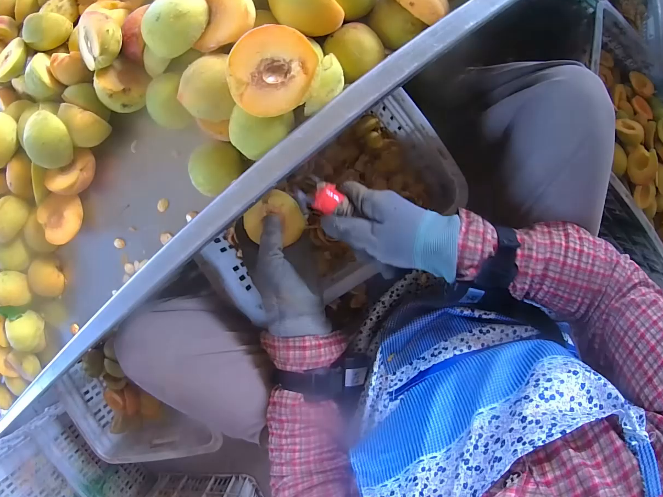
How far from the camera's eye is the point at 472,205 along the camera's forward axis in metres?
0.42

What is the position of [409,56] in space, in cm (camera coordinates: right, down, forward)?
(6.5, -14.3, 22.3)

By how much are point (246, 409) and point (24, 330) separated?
0.30m

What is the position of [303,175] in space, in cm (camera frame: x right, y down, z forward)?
(-4.5, -12.3, 56.1)

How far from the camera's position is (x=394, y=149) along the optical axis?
510 millimetres

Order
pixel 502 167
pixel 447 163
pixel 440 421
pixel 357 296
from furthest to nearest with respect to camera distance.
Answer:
1. pixel 357 296
2. pixel 447 163
3. pixel 502 167
4. pixel 440 421

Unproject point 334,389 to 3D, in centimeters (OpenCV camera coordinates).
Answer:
(0.8, 15.2, 34.7)

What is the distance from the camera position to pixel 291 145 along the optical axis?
235 mm

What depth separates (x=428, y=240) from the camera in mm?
287

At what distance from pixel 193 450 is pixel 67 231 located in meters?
0.43

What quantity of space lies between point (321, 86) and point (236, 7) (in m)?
0.09

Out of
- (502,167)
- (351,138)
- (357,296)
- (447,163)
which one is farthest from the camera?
(357,296)

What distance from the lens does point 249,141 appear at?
0.24 metres

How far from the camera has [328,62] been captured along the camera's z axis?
0.22m

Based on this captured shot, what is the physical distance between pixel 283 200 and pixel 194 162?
3.89 inches

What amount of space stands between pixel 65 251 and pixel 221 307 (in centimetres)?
20.3

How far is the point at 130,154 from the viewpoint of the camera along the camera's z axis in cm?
28.9

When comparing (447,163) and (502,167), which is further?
(447,163)

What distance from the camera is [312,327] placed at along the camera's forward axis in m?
0.33

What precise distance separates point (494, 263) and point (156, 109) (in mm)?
332

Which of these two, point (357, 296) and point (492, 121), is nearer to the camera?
point (492, 121)

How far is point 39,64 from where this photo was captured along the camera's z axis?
0.695 ft
